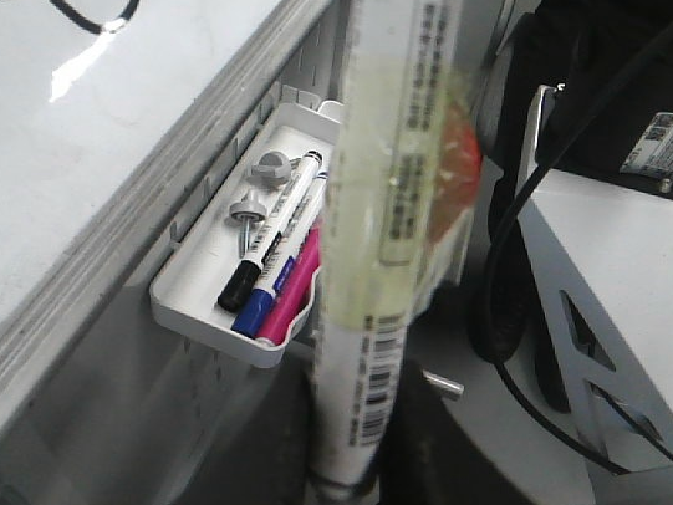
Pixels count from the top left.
So how far is the spot at <35, 69> from the spot at <672, 40> in centimeters?
Answer:
29.8
How far is the spot at <9, 24> to the spot at <327, 86> in centimeters?
Answer:
40.6
Camera distance of the spot at <35, 69> in centimeters?
Answer:
19.3
Figure out whether the spot at <9, 24> or the spot at <672, 40> is nearer the camera.
Answer:
spot at <9, 24>
